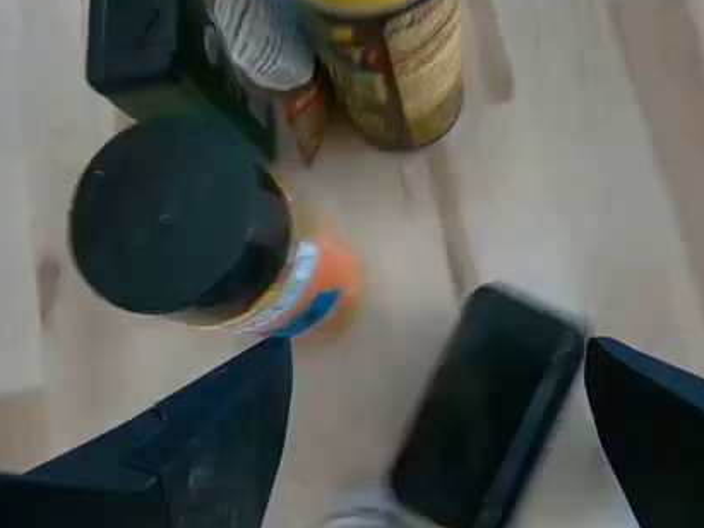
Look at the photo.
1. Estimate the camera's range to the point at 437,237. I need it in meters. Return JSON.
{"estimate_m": 0.219}
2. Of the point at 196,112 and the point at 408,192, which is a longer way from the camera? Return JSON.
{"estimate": "point at 408,192"}
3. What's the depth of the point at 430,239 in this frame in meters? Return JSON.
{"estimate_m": 0.220}
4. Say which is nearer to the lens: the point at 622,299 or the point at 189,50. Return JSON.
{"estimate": "point at 189,50"}
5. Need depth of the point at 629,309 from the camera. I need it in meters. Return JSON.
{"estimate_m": 0.199}
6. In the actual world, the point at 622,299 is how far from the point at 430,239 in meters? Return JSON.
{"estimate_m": 0.076}
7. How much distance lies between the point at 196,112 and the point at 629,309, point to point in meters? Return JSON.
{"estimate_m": 0.168}
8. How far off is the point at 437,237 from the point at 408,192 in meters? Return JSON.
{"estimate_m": 0.022}
